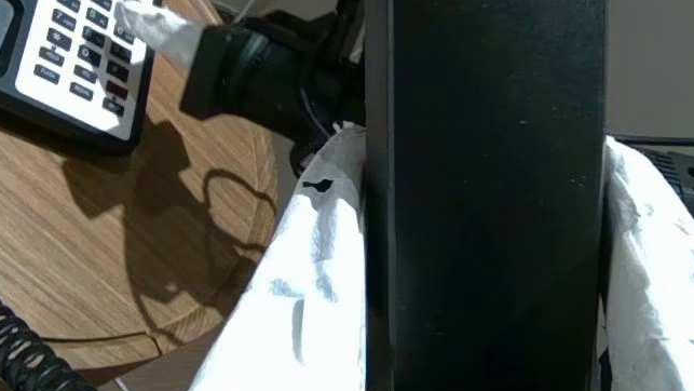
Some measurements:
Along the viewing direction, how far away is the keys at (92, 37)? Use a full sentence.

The keys at (92, 37) lies at roughly 0.474 metres from the camera.

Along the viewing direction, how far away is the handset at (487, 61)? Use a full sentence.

The handset at (487, 61) lies at roughly 0.115 metres from the camera.

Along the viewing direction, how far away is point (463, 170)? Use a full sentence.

Point (463, 170) lies at roughly 0.117 metres from the camera.

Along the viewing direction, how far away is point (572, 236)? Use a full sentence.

Point (572, 236) lies at roughly 0.117 metres from the camera.

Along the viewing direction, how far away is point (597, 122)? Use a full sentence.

Point (597, 122) lies at roughly 0.115 metres from the camera.

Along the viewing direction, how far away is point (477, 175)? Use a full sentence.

Point (477, 175) lies at roughly 0.117 metres from the camera.

